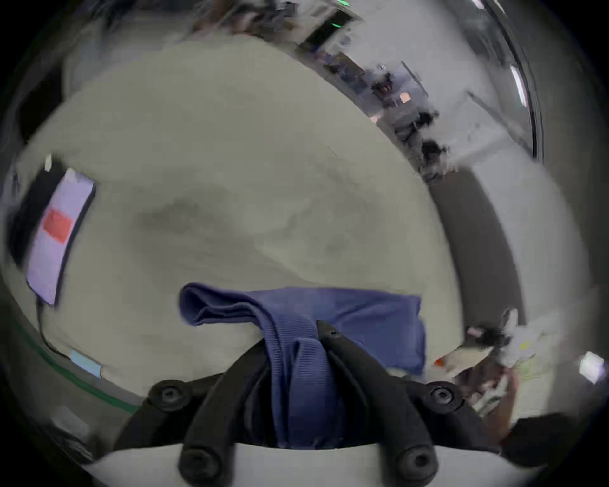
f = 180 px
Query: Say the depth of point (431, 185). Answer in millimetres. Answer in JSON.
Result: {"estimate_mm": 1453}
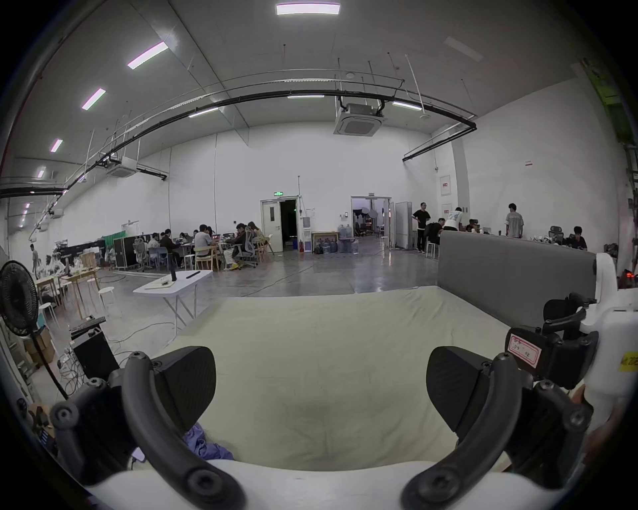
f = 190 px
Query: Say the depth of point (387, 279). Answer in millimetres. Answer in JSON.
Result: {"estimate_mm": 3498}
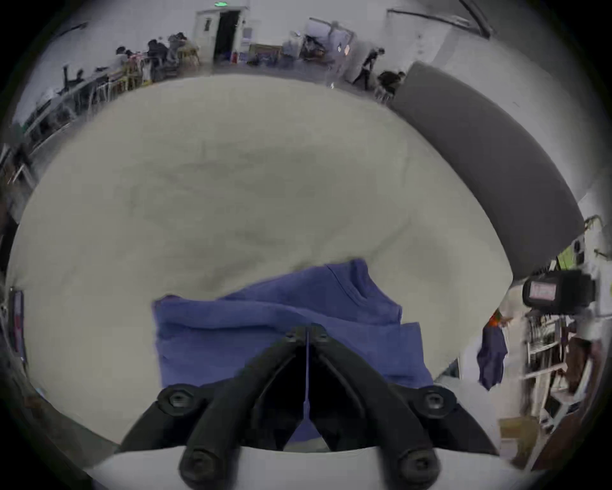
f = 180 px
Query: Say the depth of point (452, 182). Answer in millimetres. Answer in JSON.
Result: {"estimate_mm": 555}
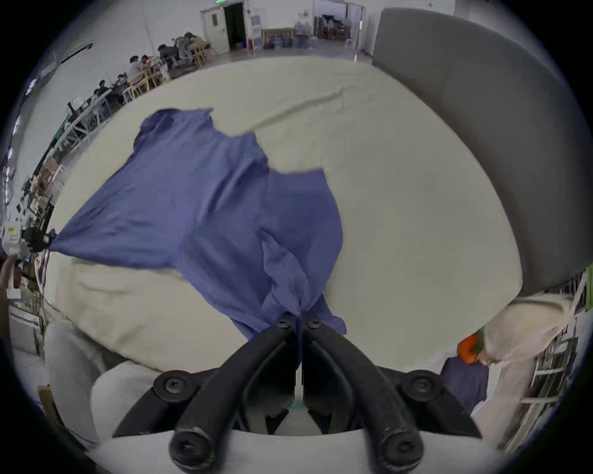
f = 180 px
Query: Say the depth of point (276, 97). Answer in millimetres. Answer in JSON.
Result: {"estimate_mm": 392}
